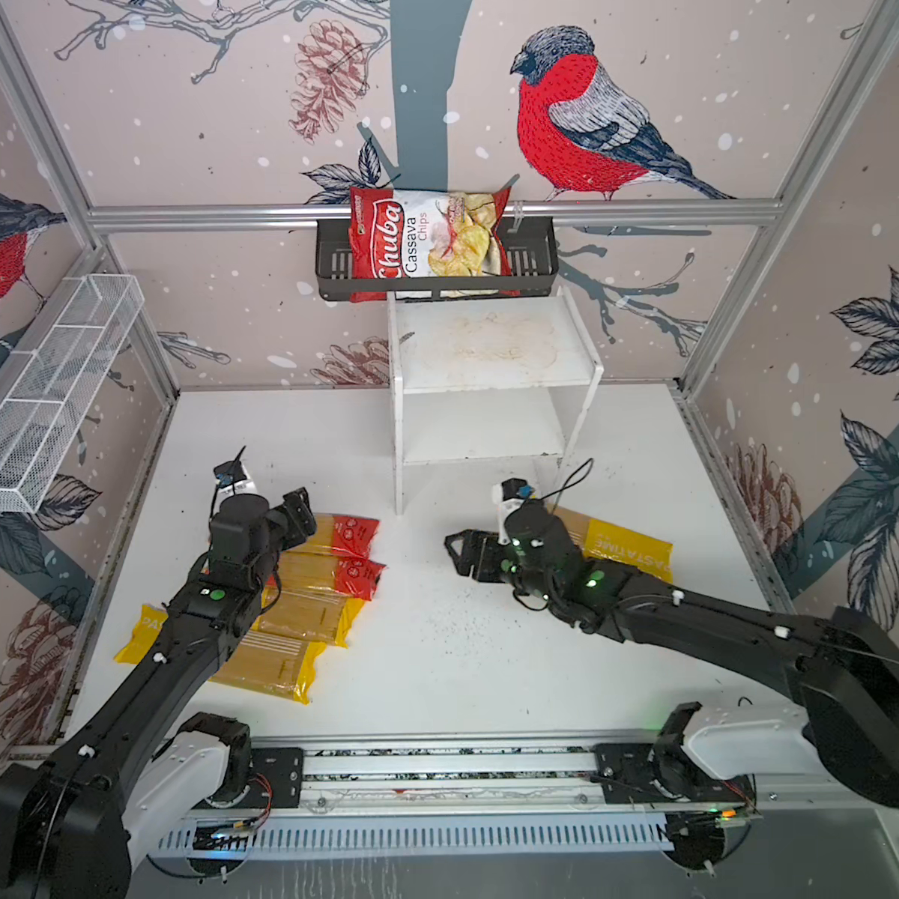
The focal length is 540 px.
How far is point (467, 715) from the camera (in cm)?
81.1
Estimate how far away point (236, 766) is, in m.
0.66
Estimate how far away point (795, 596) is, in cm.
95.4
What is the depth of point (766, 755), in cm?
53.6
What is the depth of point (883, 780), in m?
0.42
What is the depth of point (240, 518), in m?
0.62
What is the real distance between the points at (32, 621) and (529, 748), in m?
0.76
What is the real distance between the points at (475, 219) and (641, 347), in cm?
55.6
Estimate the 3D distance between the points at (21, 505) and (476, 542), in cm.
57.3
